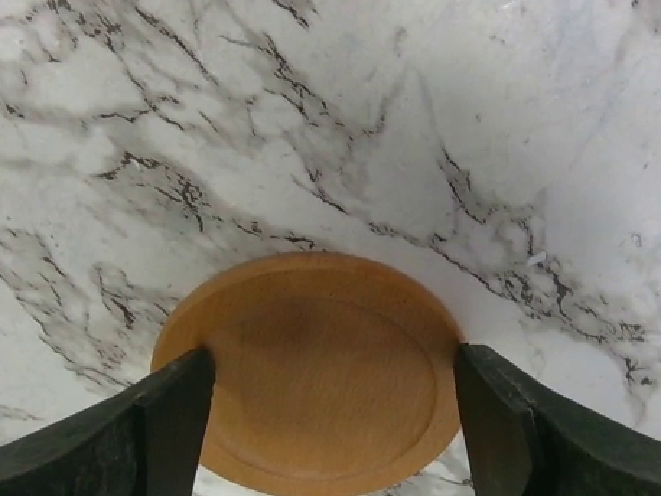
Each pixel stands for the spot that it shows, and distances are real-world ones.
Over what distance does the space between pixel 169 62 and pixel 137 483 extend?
8.2 cm

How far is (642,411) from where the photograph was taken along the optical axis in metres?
0.17

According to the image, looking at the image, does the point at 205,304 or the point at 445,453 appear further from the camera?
the point at 445,453

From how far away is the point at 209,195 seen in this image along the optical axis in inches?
5.34

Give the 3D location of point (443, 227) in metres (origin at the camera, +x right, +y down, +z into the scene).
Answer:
(0.028, -0.005, 0.139)

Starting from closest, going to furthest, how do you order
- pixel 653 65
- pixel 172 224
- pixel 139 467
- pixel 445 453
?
1. pixel 139 467
2. pixel 653 65
3. pixel 172 224
4. pixel 445 453

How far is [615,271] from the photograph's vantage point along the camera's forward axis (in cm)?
14.4

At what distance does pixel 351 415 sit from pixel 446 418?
2.8 centimetres

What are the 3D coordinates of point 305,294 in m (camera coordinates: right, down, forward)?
(-0.006, 0.012, 0.145)

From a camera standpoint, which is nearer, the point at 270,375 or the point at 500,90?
the point at 500,90

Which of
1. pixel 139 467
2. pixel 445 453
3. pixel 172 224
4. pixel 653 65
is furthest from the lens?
pixel 445 453

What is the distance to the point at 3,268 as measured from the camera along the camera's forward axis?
0.15 metres

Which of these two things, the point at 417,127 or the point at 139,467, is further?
the point at 417,127

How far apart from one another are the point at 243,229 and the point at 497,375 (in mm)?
68

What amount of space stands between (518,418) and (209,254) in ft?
0.28

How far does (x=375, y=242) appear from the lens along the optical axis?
141 mm

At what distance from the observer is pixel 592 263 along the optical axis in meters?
0.14

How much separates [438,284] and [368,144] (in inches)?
1.66

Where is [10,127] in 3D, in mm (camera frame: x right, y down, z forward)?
(-70, -26, 128)

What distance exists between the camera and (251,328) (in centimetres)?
14.9

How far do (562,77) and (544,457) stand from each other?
0.262 ft

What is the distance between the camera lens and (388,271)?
14.4 centimetres

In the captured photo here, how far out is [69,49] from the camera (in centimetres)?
12.0
